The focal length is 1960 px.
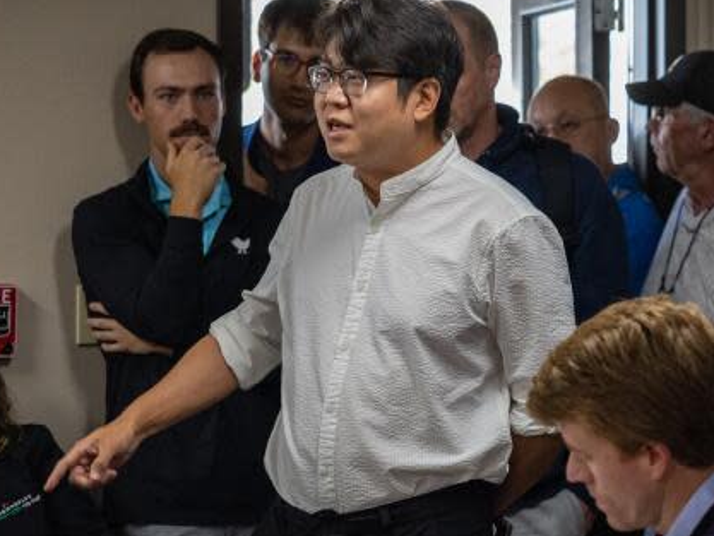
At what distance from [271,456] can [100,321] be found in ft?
3.66

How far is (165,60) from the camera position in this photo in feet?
14.2

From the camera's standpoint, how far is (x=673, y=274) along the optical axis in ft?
14.9

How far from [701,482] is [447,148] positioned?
96 cm

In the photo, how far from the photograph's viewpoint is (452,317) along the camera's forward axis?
300 centimetres

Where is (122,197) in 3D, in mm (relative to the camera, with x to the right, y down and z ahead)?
(-508, -152, 4284)

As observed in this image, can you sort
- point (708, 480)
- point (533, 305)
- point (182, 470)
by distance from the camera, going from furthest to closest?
point (182, 470) → point (533, 305) → point (708, 480)

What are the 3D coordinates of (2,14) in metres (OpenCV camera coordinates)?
(-0.81, -0.58, 4.55)

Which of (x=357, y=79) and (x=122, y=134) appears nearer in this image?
(x=357, y=79)

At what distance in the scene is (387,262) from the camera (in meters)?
3.04

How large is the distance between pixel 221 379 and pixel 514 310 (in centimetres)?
54

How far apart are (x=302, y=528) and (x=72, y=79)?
1863 mm

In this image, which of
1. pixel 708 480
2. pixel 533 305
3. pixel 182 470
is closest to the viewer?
pixel 708 480

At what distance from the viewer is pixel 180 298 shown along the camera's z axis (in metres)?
4.00

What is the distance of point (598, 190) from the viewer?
4.12 metres

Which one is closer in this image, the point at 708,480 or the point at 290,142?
the point at 708,480

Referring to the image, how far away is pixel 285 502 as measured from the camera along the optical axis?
3.09 meters

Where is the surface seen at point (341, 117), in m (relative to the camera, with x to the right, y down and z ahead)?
(-0.02, -0.23, 3.02)

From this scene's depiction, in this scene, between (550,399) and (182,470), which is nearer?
(550,399)

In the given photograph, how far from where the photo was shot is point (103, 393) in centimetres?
461

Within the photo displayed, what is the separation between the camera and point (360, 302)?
304cm

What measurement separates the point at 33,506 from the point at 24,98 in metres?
1.07

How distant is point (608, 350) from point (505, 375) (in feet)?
2.55
